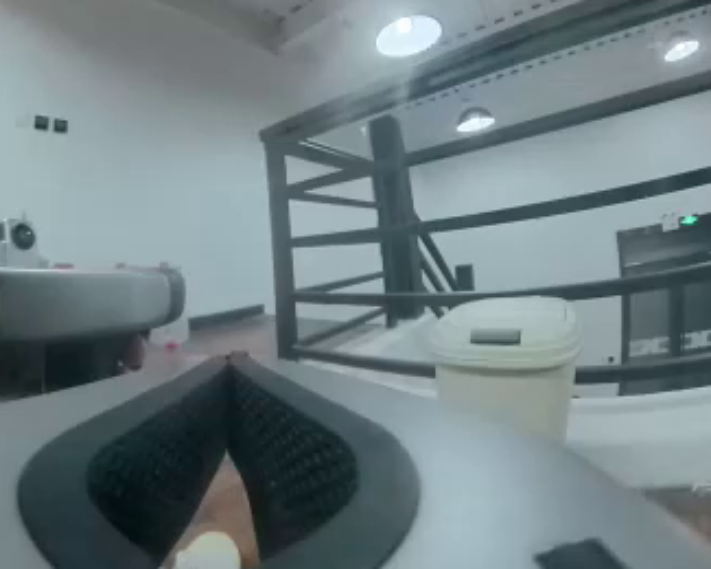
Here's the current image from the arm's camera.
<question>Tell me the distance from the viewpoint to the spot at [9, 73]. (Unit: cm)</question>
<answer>Maybe 102.8 centimeters.</answer>
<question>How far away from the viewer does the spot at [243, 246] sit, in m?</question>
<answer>I'd estimate 2.860 meters.</answer>
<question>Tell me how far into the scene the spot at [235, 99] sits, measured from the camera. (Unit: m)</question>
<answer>It's 2.710 meters away.</answer>
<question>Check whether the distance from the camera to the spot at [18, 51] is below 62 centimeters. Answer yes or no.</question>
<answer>no</answer>
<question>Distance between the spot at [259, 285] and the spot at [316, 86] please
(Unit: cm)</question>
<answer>Close to 275.5 centimeters.</answer>
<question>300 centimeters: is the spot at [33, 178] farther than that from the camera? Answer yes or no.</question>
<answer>no</answer>
